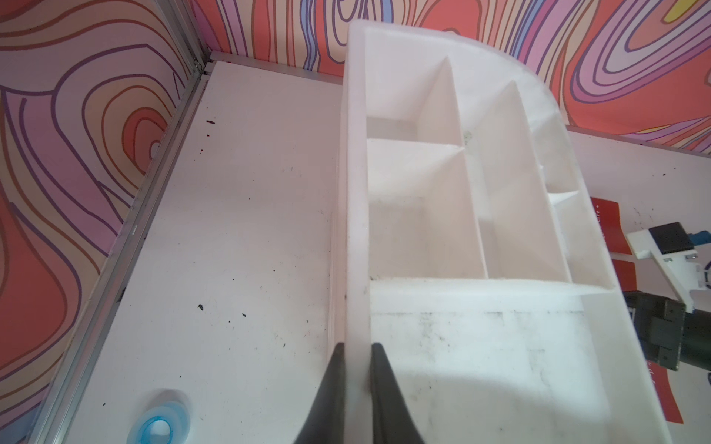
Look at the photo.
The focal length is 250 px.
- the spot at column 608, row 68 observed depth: 43.4 centimeters
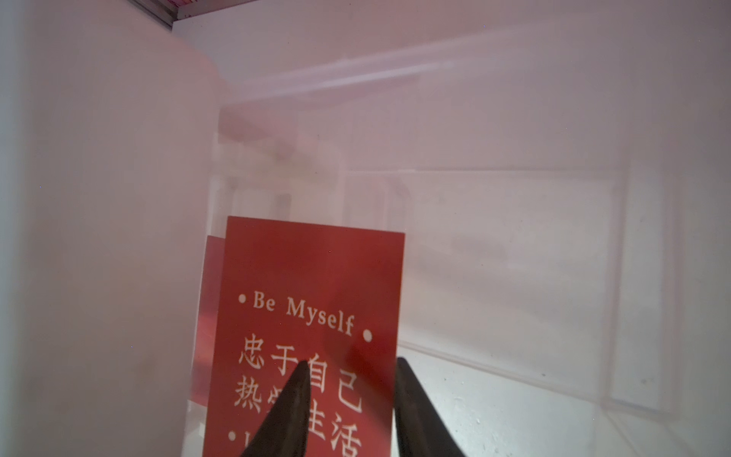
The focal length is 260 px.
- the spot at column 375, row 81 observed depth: 26.1 centimeters
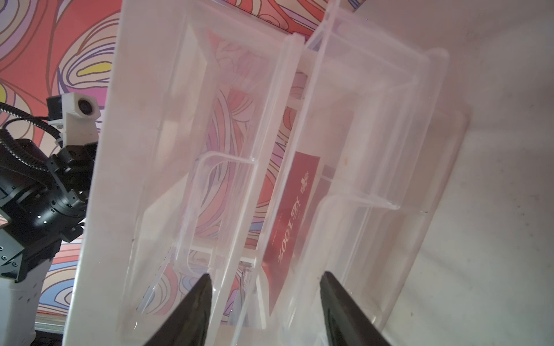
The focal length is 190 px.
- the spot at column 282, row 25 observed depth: 56.6 centimeters
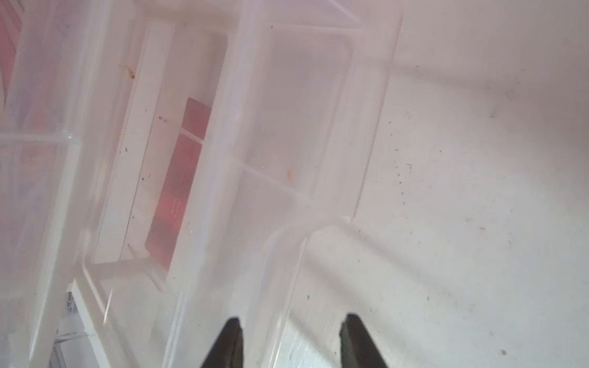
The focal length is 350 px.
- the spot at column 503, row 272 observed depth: 15.9 centimeters
